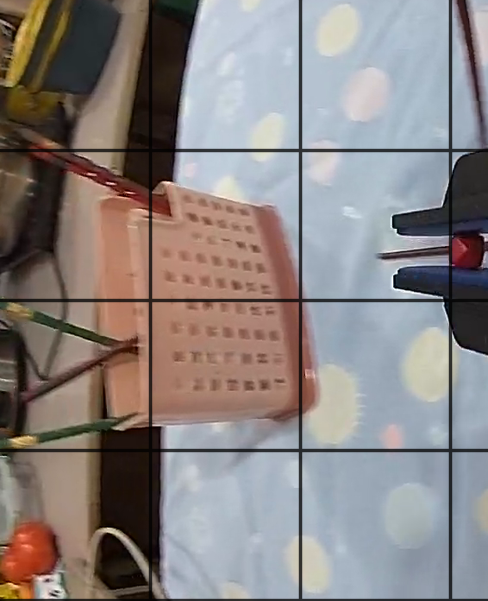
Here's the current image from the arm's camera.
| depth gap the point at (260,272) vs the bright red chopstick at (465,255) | 13 in |
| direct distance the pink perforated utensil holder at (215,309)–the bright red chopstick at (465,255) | 11 in |
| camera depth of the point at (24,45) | 35 in |
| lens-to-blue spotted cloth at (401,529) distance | 13 in |
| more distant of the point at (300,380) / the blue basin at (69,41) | The blue basin at (69,41) |
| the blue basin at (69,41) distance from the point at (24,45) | 7 in |
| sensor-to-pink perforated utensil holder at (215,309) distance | 15 in |
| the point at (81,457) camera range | 28 in |
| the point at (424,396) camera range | 13 in |
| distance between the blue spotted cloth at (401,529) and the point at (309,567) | 4 in |
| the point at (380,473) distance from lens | 14 in |
